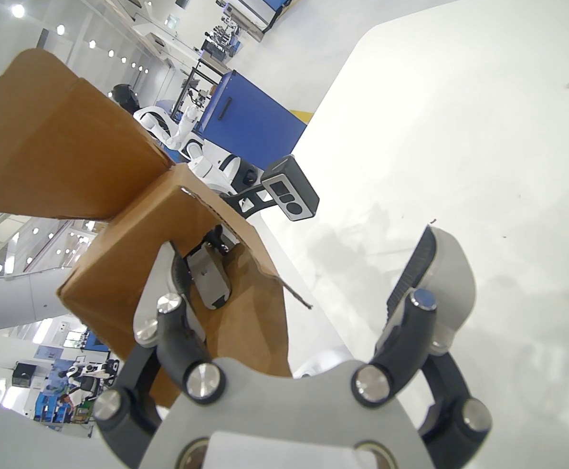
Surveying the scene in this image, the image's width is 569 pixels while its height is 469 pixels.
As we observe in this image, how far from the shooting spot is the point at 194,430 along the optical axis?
50 mm

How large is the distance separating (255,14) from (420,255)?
704.2cm

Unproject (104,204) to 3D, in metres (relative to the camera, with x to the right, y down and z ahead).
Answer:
(-0.112, -0.018, 0.138)

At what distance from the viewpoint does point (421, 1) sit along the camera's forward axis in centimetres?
153.6

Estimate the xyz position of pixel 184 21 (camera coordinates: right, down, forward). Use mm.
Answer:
(-2462, -5268, 5203)

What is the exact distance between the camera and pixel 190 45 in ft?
17.881

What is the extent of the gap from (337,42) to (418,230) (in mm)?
2959

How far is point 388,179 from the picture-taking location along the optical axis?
37.3cm

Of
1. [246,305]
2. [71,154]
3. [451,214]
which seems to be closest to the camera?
[71,154]

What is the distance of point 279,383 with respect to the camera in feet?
0.191

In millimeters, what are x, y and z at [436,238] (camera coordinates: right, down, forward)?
(58, 1, 86)

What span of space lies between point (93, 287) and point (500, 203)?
1.210 feet

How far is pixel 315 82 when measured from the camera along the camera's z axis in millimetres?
2399

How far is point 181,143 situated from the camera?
2201mm

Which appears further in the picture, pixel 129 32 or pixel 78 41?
pixel 129 32

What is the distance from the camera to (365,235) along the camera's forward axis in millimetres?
369

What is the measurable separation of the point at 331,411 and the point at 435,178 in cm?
34.8

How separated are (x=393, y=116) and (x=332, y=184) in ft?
0.542

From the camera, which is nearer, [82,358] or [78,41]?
[82,358]

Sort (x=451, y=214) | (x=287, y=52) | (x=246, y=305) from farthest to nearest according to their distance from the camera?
(x=287, y=52) > (x=451, y=214) > (x=246, y=305)

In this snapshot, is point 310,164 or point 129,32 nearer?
point 310,164

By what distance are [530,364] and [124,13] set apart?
300.88 inches

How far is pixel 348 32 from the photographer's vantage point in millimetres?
2247
